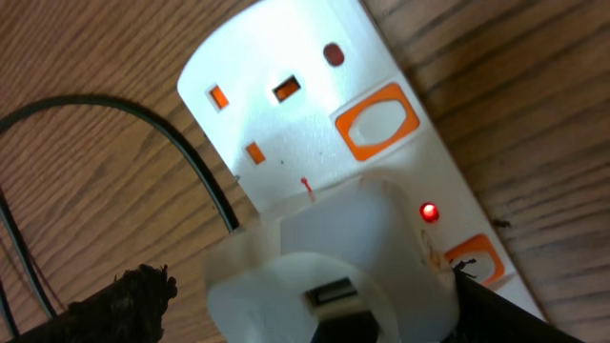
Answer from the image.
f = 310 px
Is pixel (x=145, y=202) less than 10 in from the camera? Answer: Yes
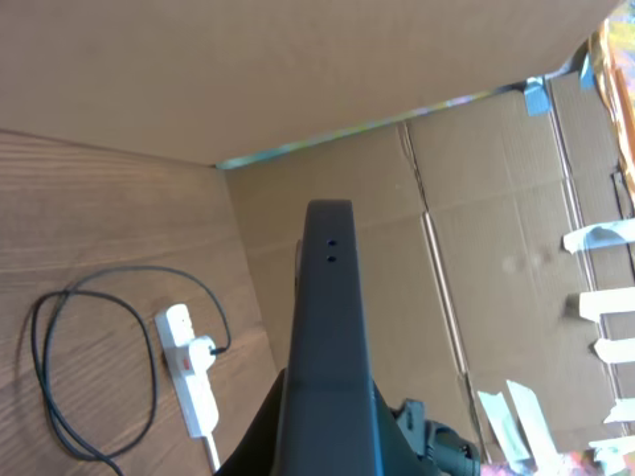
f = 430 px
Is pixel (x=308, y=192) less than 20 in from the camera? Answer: No
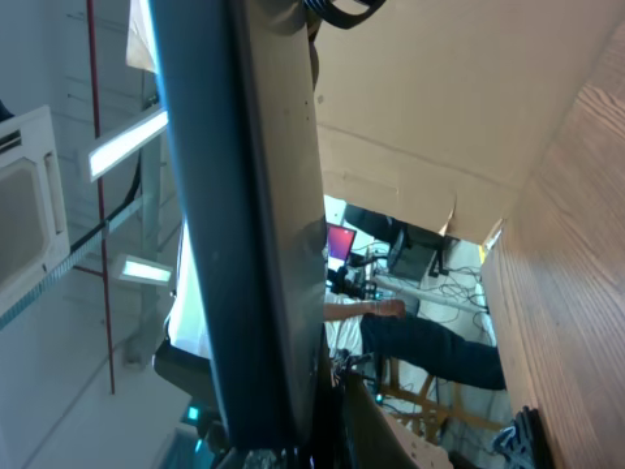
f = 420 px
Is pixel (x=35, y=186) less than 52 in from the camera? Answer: No
